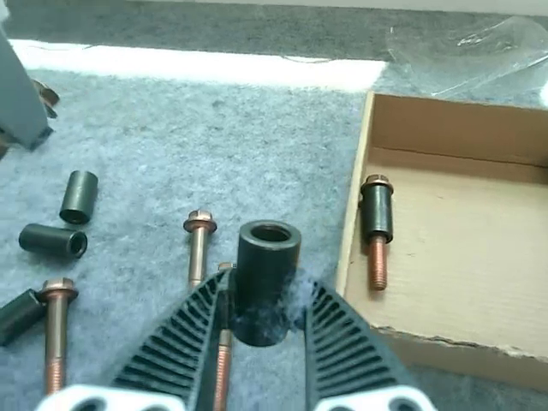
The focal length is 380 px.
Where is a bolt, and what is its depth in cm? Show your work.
Position in the image: (57, 293)
Edge pixels: (57, 279), (64, 384)
Apparent size = √((64 - 57)² + (384 - 279)²) = 105 px
True size ≈ 5.5 cm
Distance from the camera = focal length × true size / apparent size = 380 × 5.5 / 105 = 19.9 cm
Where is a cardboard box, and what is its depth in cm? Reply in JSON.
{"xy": [461, 307], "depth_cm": 20.9}
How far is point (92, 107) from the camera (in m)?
0.33
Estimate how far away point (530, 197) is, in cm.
25.1
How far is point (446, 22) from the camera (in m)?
0.39
